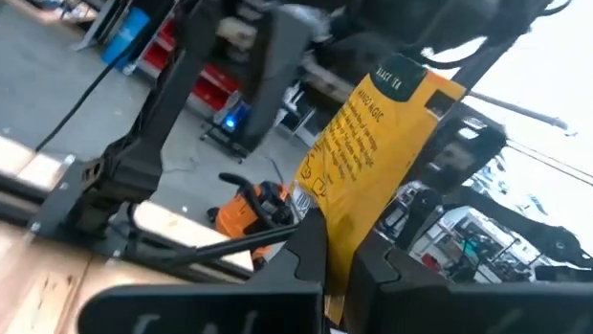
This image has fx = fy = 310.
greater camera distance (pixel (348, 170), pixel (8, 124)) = pixel (8, 124)
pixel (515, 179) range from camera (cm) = 348.5
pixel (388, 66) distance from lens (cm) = 9.1
